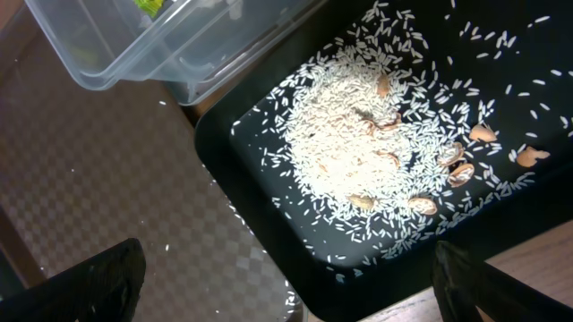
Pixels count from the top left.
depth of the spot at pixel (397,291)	20.1 centimetres
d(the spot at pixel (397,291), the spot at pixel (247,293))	13.7 centimetres
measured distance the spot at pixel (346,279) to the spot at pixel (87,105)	29.9 centimetres
